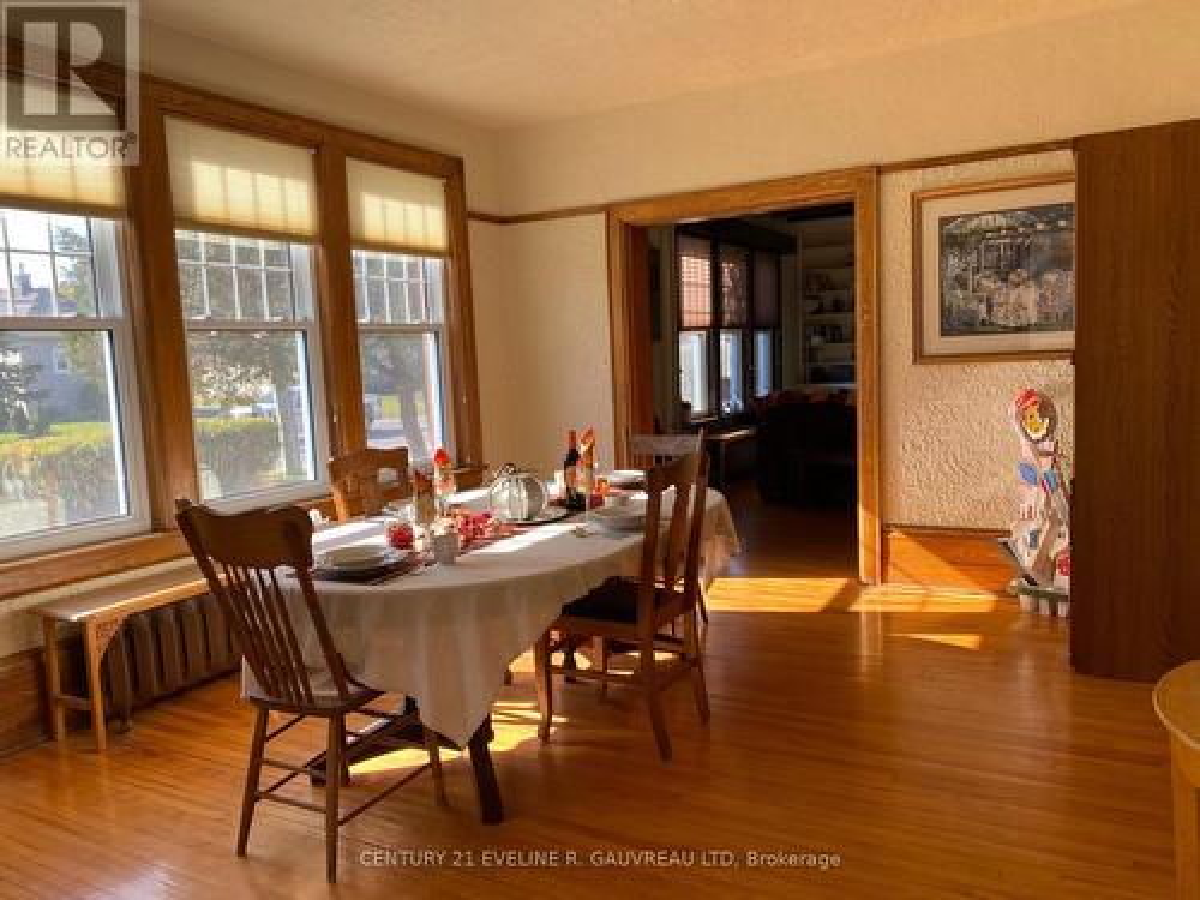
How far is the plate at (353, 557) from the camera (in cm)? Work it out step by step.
Opposite edges: (316, 560), (400, 555)
Physical size ≈ 23.9 cm
Apparent size = √((400 − 316)² + (560 − 555)²) = 84 px
Focal length ≈ 920 px
Distance from the camera = focal length × physical size / apparent size = 920 × 23.9 / 84 = 261.8 cm
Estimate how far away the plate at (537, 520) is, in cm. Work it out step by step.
Opposite edges: (502, 522), (567, 510)
Physical size ≈ 22.7 cm
Apparent size = √((567 − 502)² + (522 − 510)²) = 66 px
Distance from the camera = focal length × physical size / apparent size = 920 × 22.7 / 66 = 316.4 cm
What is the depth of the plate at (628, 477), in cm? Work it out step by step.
Opposite edges: (606, 479), (645, 478)
Physical size ≈ 16.3 cm
Apparent size = √((645 − 606)² + (479 − 478)²) = 39 px
Distance from the camera = focal length × physical size / apparent size = 920 × 16.3 / 39 = 384.5 cm
